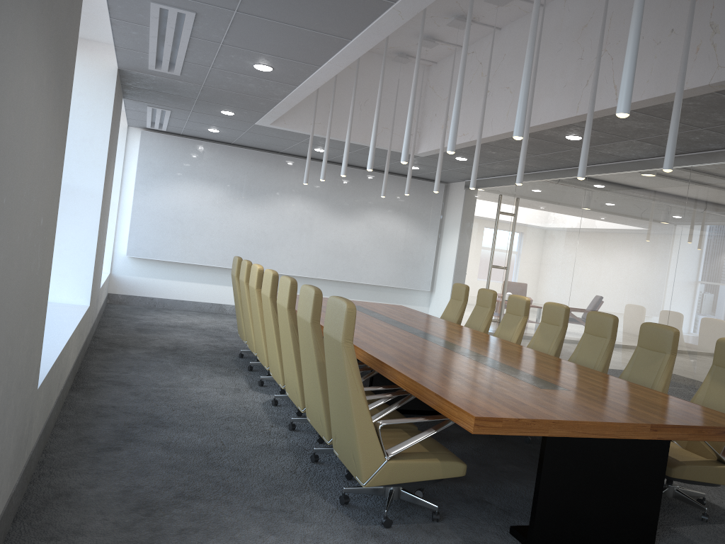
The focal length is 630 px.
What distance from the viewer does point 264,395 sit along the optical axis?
6888mm

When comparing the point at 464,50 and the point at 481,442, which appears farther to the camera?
the point at 481,442

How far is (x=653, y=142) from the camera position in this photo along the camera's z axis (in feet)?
25.3

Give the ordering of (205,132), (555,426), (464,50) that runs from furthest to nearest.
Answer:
(205,132) > (464,50) > (555,426)

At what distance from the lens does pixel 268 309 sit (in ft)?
20.5

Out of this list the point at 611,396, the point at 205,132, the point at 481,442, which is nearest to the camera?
the point at 611,396

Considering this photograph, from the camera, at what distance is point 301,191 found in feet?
43.6

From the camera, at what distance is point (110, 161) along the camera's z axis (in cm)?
838

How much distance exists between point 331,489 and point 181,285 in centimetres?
913

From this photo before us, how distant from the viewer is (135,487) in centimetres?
409

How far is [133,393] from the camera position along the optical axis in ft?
20.6

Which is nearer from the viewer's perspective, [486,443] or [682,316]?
[486,443]

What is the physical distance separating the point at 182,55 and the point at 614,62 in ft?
14.6

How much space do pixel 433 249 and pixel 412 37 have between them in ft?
19.3

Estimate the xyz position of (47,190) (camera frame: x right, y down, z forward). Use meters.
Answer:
(-1.67, -0.43, 3.33)

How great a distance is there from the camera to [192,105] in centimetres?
933

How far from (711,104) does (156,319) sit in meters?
9.10

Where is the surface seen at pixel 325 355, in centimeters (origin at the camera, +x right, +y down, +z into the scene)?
(-26, 57, 432)

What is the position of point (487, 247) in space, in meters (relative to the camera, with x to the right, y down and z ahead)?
(2.49, -0.49, 12.51)

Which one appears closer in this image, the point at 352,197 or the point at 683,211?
the point at 683,211

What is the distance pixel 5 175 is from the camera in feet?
7.60

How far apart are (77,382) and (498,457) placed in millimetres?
4256

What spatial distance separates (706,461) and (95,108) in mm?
7295
